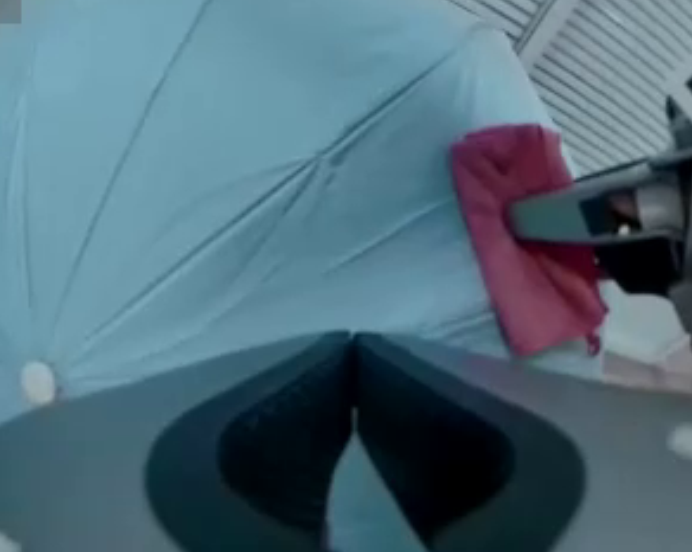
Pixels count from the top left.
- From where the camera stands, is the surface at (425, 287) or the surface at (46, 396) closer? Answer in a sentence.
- In this photo, of the surface at (425, 287) and the surface at (46, 396), the one closer to the camera is the surface at (46, 396).
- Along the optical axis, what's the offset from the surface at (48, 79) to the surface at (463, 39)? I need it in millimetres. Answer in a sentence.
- The depth offset of the surface at (463, 39) relative to the surface at (48, 79) is 59 mm.
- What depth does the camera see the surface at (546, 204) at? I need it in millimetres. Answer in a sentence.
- The depth of the surface at (546, 204) is 194 mm.
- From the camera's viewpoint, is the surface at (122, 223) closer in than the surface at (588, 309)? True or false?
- true
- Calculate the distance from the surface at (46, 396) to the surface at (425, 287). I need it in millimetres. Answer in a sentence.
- In the real scene, the surface at (46, 396) and the surface at (425, 287) are separated by 212 mm, point to point.
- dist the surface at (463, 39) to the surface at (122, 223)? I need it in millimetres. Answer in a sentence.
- The direct distance between the surface at (463, 39) and the surface at (122, 223) works out to 287 mm.
